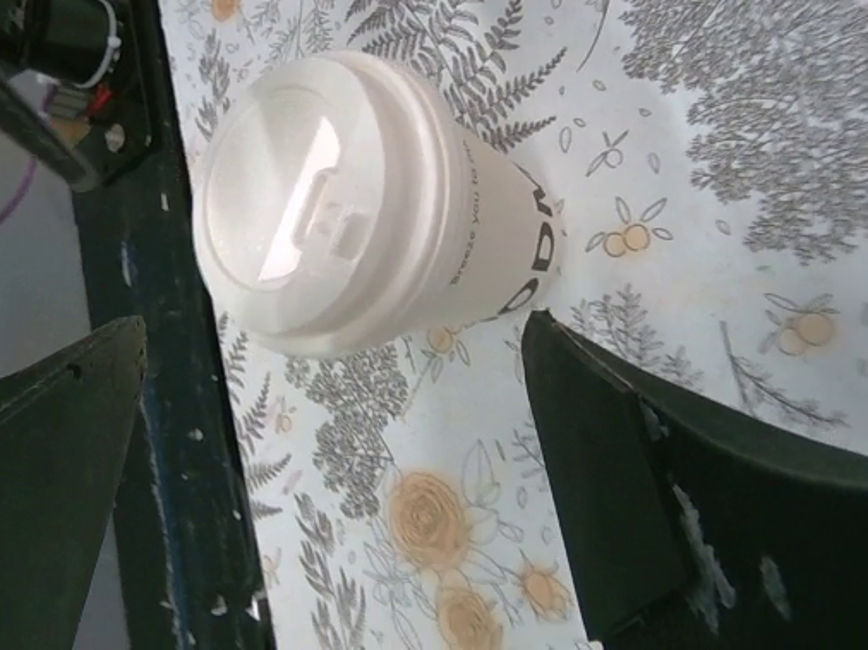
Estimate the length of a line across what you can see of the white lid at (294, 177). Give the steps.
Real size: about 7.6 cm
Edge pixels: (258, 331), (323, 59)
Size in pixels = sqrt((323 - 258)^2 + (331 - 59)^2) = 280 px
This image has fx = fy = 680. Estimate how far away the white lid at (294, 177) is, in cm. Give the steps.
Distance = focal length * real size / size in pixels = 680 * 7.6 / 280 = 18.5 cm
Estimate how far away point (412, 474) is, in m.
0.294
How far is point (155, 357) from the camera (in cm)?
42.7
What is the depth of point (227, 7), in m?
0.415
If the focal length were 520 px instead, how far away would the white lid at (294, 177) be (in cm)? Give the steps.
Distance = focal length * real size / size in pixels = 520 * 7.6 / 280 = 14.1 cm
